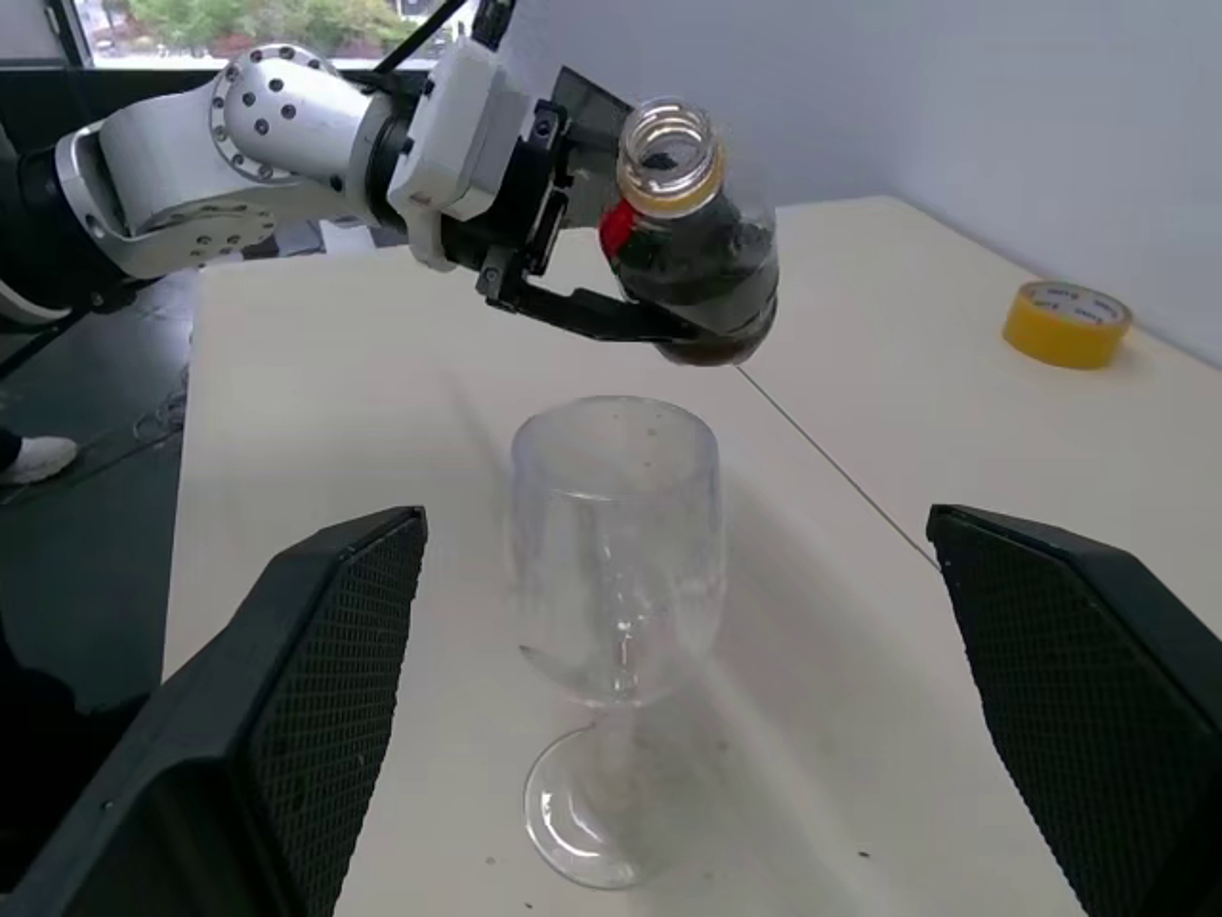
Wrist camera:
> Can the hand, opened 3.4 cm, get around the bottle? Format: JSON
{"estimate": false}
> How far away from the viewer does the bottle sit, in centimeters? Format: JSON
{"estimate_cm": 23.4}
